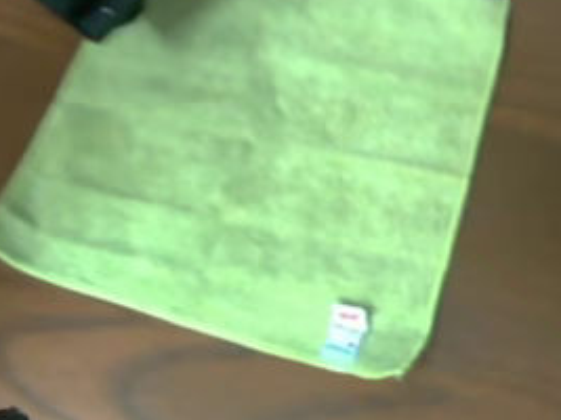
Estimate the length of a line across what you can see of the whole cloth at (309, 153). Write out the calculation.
Physical size ≈ 30.7 cm
Edge pixels: (60, 89), (467, 194)
Size in the image = √((467 - 60)² + (194 - 89)²) = 420 px
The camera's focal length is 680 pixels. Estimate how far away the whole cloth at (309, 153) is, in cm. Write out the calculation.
Distance = focal length · physical size / size in the image = 680 · 30.7 / 420 = 49.7 cm
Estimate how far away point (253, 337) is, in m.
0.418
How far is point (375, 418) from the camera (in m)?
0.395
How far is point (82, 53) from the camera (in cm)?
52.1
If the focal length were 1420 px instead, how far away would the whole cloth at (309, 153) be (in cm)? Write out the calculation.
Distance = focal length · physical size / size in the image = 1420 · 30.7 / 420 = 103.8 cm
